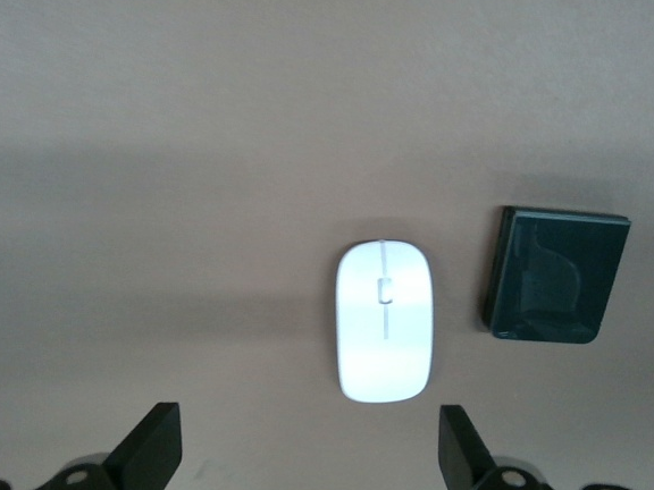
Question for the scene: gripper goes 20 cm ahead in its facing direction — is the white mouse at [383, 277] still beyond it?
Nope
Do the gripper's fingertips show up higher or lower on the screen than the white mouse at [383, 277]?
Lower
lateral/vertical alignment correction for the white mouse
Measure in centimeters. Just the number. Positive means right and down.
+3.6, -4.6
